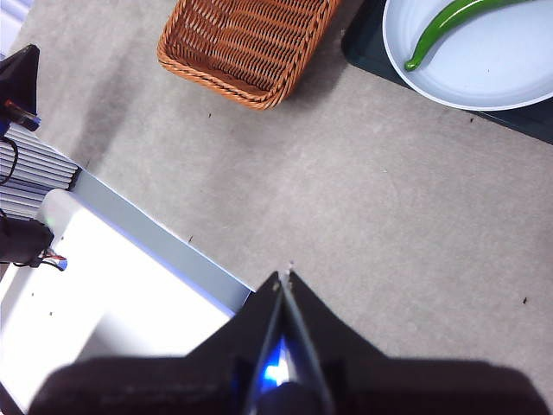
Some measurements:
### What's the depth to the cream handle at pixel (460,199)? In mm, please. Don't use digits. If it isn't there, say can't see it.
can't see it

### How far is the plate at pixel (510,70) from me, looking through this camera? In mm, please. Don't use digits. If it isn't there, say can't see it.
three hundred fifty-three millimetres

